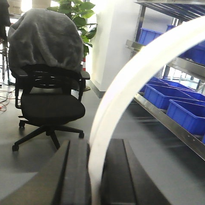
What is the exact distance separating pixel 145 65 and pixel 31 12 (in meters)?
1.877

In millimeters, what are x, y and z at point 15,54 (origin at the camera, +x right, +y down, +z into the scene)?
(-686, -376, 1728)

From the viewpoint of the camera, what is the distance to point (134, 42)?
2.546m

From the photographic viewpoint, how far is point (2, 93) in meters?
2.697

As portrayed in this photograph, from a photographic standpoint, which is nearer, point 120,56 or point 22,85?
point 22,85

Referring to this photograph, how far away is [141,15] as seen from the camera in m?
2.585

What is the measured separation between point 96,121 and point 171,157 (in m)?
2.124

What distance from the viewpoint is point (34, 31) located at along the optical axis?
1.728m

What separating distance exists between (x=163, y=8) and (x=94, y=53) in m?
1.089

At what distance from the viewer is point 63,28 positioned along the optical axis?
183.2 cm

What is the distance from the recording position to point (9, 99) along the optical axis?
256.9 centimetres

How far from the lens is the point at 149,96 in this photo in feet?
7.559

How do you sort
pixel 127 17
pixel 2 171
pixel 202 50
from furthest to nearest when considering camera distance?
pixel 127 17
pixel 202 50
pixel 2 171

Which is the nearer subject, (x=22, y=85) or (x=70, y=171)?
(x=70, y=171)

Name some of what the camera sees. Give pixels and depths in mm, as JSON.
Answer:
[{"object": "steel shelf", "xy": [182, 138], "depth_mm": 1816}, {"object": "blue bins", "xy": [186, 116], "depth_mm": 1817}]

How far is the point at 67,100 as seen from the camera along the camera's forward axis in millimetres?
1857

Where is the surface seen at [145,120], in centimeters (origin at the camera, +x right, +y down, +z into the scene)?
(51.1, 21.0, 270.5)

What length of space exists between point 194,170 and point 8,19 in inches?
82.82
